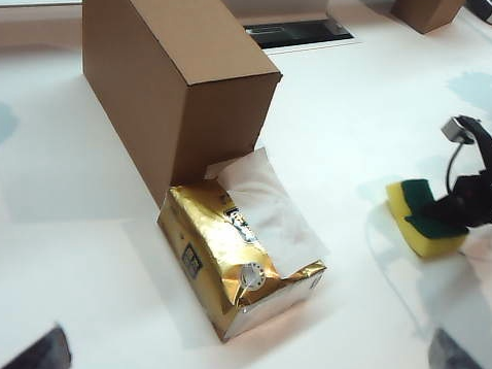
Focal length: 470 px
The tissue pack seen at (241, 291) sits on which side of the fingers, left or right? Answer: My answer: left.
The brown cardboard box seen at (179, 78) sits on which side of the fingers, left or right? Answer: My answer: left.
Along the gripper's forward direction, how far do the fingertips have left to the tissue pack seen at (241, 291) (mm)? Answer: 216mm or so.
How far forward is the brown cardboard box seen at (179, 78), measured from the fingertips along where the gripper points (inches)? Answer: The brown cardboard box seen at (179, 78) is 11.2in ahead.
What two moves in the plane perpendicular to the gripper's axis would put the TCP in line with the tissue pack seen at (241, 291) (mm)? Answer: The alignment correction needed for the tissue pack seen at (241, 291) in gripper coordinates is 35mm left and 200mm down.
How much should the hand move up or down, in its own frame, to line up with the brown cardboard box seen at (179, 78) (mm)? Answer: For the arm to point straight at the brown cardboard box seen at (179, 78), its up/down shift in the gripper's frame is 44mm down.
